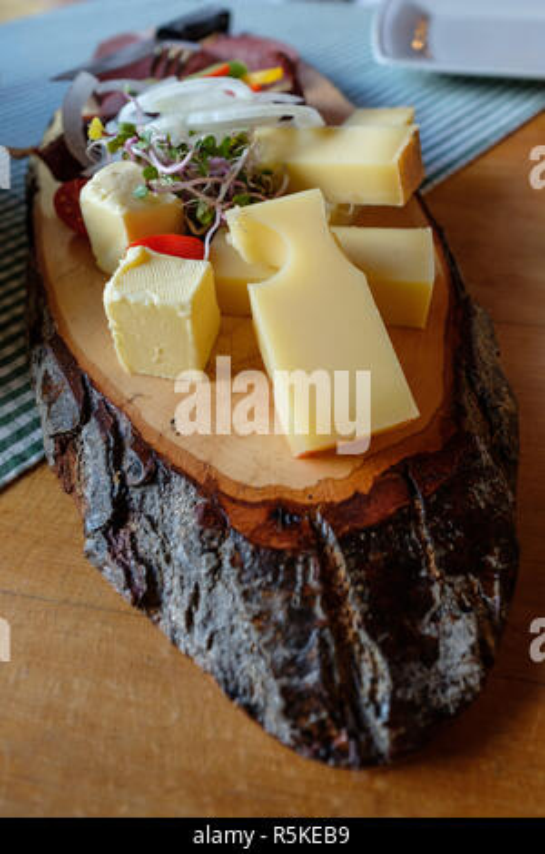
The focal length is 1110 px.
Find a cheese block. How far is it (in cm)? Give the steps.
Pixel: (318, 326)
Opposite edges: (271, 200), (356, 436)
Span in pixels = √((356 − 271)² + (436 − 200)²) = 251 px
Physical span ≈ 7.1 cm
Depth = focal length × physical span / span in pixels = 1110 × 7.1 / 251 = 31.4 cm
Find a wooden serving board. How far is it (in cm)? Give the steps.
Pixel: (287, 531)
Opposite edges: (31, 286), (484, 673)
Span in pixels = √((484 − 31)² + (673 − 286)²) = 596 px
Physical span ≈ 16.0 cm
Depth = focal length × physical span / span in pixels = 1110 × 16.0 / 596 = 29.8 cm
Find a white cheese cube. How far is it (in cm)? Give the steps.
Pixel: (162, 313)
Opposite edges: (149, 249), (175, 377)
Span in pixels = √((175 − 149)² + (377 − 249)²) = 131 px
Physical span ≈ 3.8 cm
Depth = focal length × physical span / span in pixels = 1110 × 3.8 / 131 = 32.2 cm
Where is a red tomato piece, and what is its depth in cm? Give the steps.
Pixel: (173, 246)
Opposite edges: (135, 240), (202, 249)
Span in pixels = √((202 − 135)² + (249 − 240)²) = 68 px
Physical span ≈ 2.1 cm
Depth = focal length × physical span / span in pixels = 1110 × 2.1 / 68 = 34.3 cm
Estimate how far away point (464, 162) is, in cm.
48.4
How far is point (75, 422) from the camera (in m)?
0.329
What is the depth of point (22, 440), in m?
0.355
